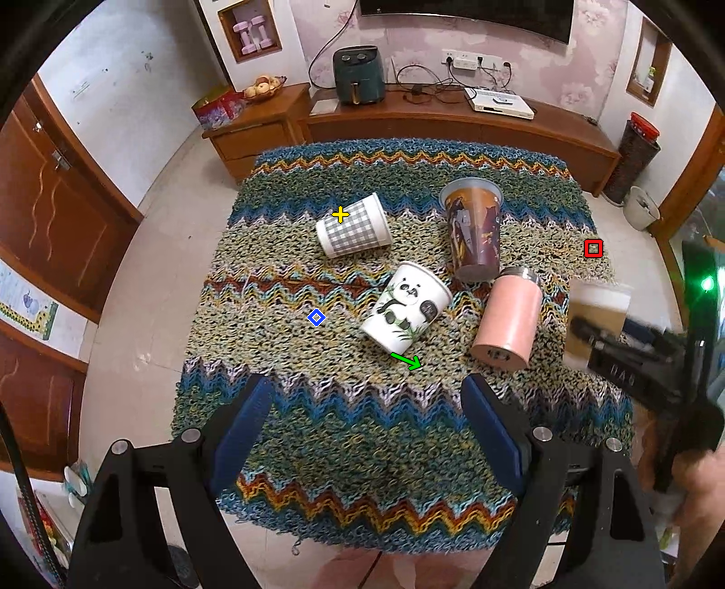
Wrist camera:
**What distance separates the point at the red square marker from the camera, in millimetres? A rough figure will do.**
333 millimetres

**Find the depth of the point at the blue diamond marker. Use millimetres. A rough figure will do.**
345 millimetres

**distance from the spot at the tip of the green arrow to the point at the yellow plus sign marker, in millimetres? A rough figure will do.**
202 millimetres

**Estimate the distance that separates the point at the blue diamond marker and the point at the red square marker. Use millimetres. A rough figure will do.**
447 millimetres

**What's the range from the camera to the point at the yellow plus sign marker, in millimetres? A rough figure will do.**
332 millimetres

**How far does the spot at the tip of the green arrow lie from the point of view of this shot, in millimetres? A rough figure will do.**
306 millimetres

